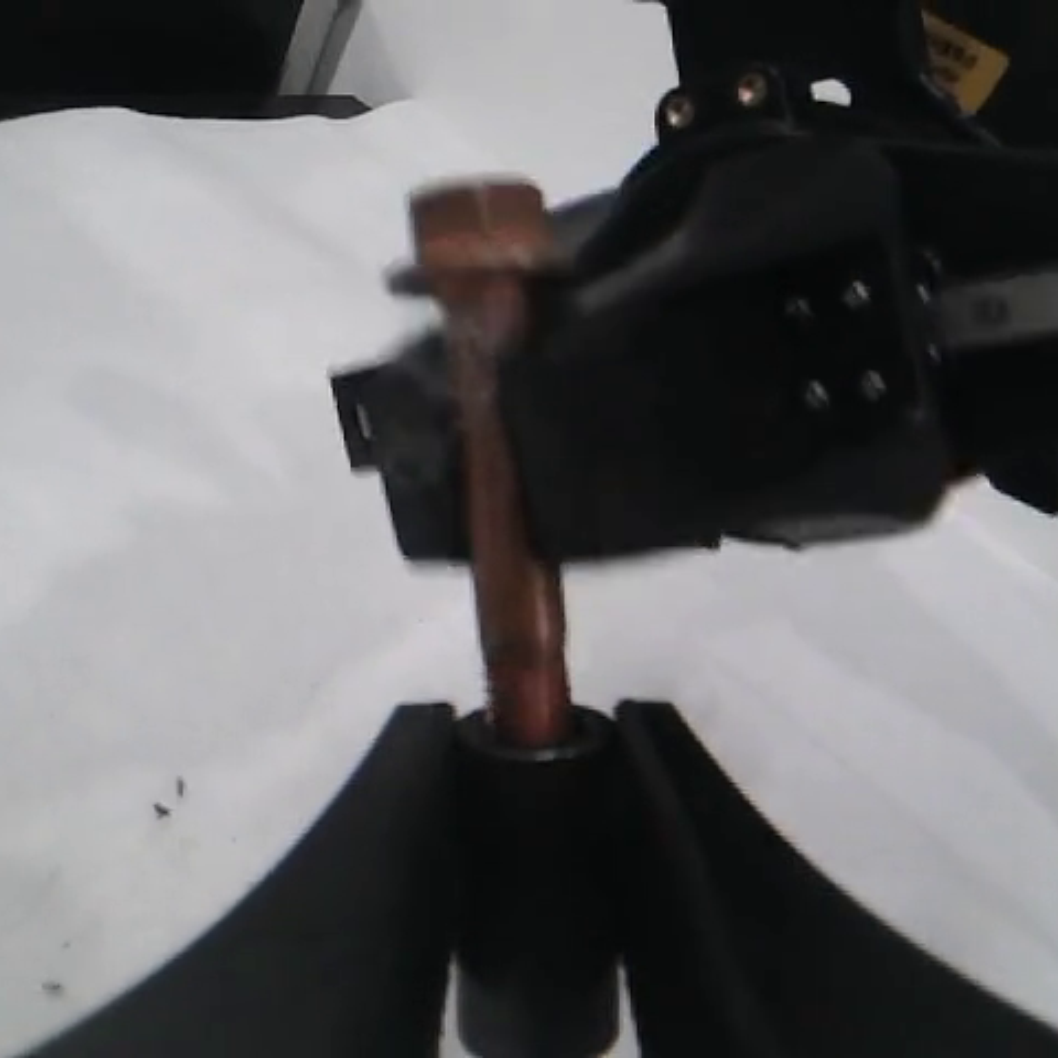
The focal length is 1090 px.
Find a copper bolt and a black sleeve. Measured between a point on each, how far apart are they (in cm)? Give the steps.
Copper bolt: pixel (501, 488), depth ≈ 10.6 cm
Black sleeve: pixel (530, 904), depth ≈ 10.5 cm
Difference across the image ≈ 4.0 cm
Depth difference = 10.6 − 10.5 = 0.1 cm
Distance = √(difference across the image² + depth difference²) = √(4.0² + 0.1²) = 4.0 cm
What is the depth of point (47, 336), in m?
0.391
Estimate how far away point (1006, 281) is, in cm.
13.0
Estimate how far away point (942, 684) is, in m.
0.515
